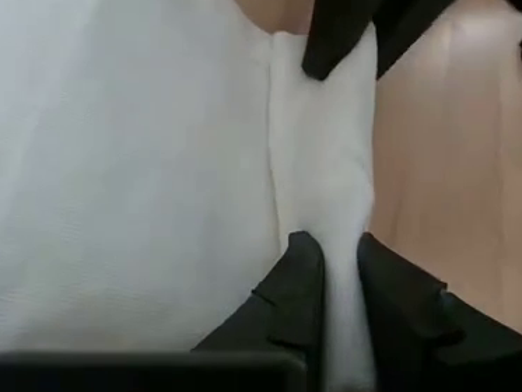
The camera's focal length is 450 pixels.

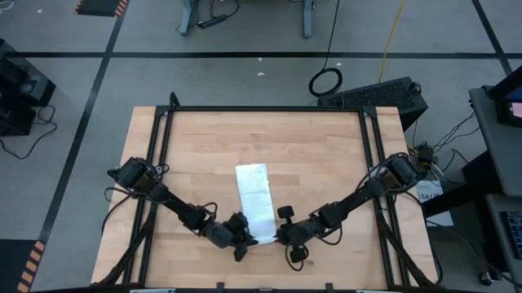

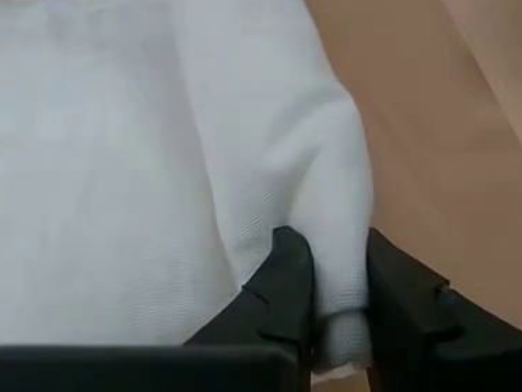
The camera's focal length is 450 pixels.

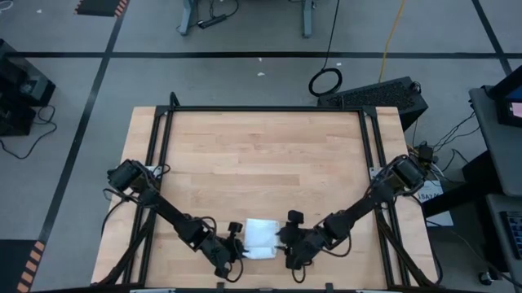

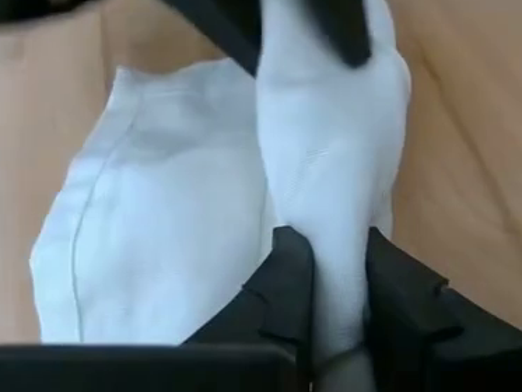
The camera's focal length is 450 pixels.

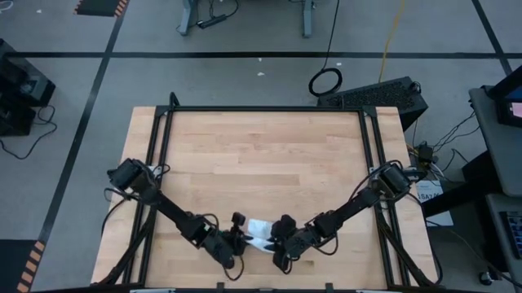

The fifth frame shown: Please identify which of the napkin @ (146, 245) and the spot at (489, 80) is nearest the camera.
The closer one is the spot at (489, 80).

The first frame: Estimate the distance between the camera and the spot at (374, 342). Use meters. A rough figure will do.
Maybe 0.08 m.

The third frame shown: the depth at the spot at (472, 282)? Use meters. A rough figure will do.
It's roughly 0.11 m from the lens.

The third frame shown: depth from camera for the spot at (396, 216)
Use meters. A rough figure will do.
It's about 0.12 m away.

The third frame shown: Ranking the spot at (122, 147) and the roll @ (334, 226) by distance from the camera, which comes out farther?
The spot at (122, 147) is farther.

